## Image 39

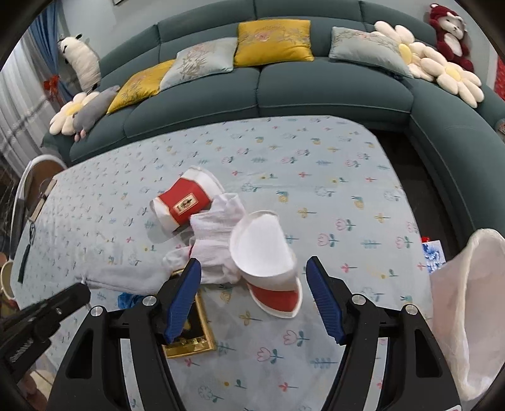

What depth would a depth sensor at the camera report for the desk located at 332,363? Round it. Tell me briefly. Roughly 13 centimeters.
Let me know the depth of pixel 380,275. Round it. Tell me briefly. 17 centimeters, roughly.
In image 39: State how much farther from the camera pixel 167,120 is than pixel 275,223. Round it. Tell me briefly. Something like 61 centimeters.
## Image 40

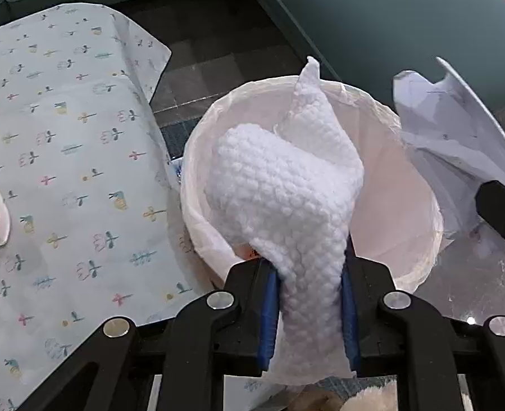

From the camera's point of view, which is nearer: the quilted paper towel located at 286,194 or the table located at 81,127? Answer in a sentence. That's the quilted paper towel.
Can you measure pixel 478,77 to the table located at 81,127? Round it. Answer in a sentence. I get 68 centimeters.
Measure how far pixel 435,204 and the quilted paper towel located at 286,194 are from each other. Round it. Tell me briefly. 26 centimeters
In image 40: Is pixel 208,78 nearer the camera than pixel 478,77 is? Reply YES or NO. NO.
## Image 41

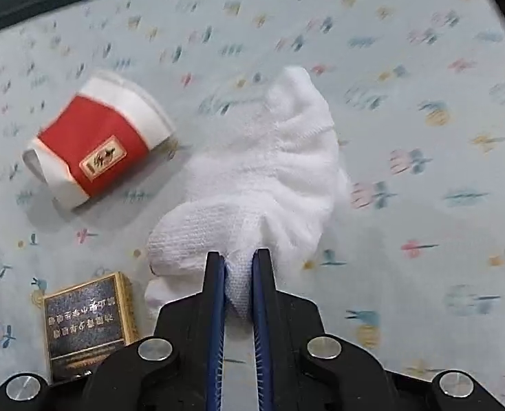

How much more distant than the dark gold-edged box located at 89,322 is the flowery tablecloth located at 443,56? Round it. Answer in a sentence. My estimate is 5 centimeters.
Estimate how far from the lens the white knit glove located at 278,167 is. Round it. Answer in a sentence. The depth is 14 centimeters.
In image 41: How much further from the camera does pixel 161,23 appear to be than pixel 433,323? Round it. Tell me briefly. Roughly 17 centimeters farther from the camera.
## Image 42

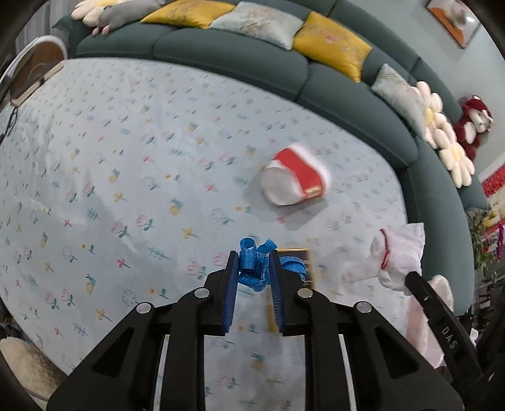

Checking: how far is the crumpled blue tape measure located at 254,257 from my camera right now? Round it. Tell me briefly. Roughly 13 centimeters from the viewpoint.
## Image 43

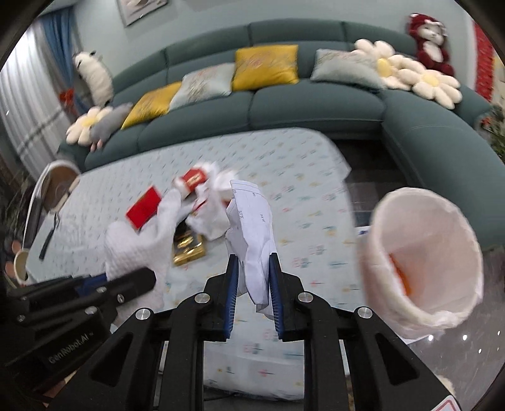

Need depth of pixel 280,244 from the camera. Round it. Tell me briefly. 29 centimeters or so.
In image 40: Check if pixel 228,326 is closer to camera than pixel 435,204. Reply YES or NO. YES.
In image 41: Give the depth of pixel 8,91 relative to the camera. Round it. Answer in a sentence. I'd estimate 36 centimeters.
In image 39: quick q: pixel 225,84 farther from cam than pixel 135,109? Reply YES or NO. NO.
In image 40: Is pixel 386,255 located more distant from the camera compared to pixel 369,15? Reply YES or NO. NO.
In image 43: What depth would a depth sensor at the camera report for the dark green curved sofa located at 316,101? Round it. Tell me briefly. Around 79 centimeters.
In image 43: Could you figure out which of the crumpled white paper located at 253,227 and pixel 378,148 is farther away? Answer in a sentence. Pixel 378,148 sits farther back.
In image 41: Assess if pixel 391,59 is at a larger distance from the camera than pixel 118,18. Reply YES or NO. NO.
